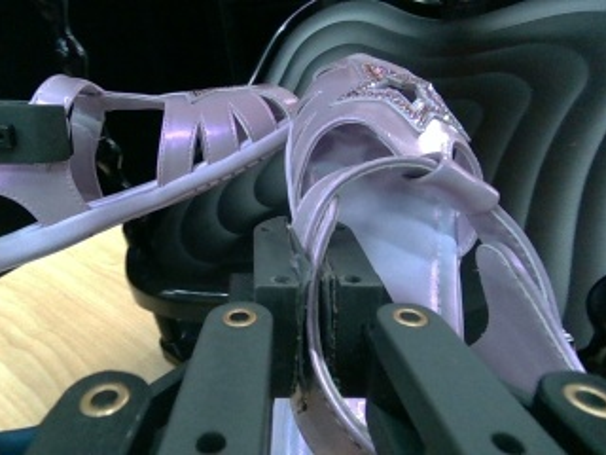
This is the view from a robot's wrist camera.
Depth-wise, the point at (x=31, y=395) exceeds the point at (x=449, y=287) by one hundred seventy-four millimetres.
Depth-wise, the point at (x=438, y=54) exceeds the point at (x=394, y=146) by one hundred fifty-three millimetres.
Depth-wise, the point at (x=294, y=160) exceeds the point at (x=417, y=353) by eighty-one millimetres.
The distance between the lens and the point at (x=491, y=241) is one hundred forty millimetres.
The Euclidean distance from the point at (x=491, y=241) to the point at (x=294, y=160) measures seventy millimetres.
